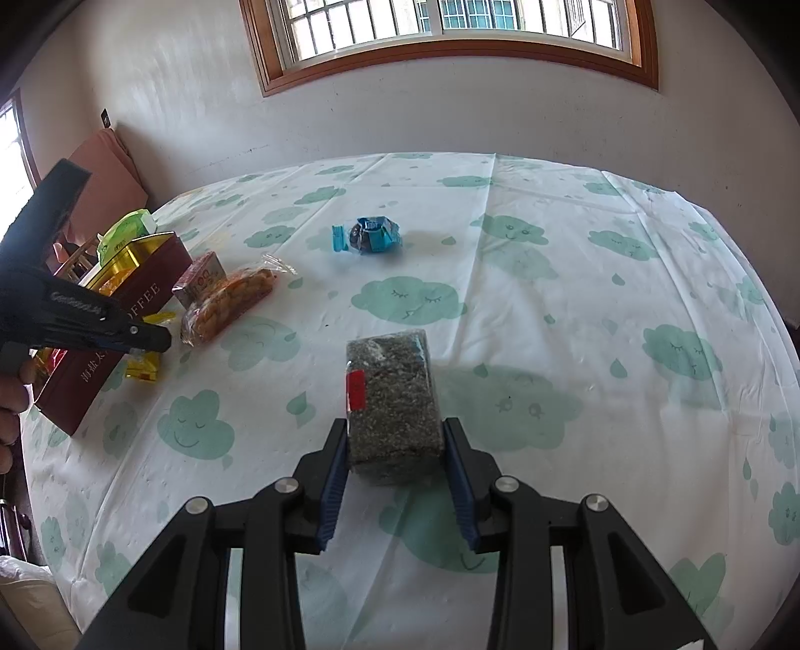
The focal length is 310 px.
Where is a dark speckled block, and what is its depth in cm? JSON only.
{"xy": [391, 406], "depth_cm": 11.0}
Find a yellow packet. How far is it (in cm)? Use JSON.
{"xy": [144, 365], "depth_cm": 16.5}
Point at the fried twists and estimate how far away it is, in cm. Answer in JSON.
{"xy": [230, 300], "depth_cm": 19.8}
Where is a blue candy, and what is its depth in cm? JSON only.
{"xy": [369, 236], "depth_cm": 21.8}
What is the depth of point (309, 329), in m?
0.186
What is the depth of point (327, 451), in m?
0.095
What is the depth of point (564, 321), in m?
0.160
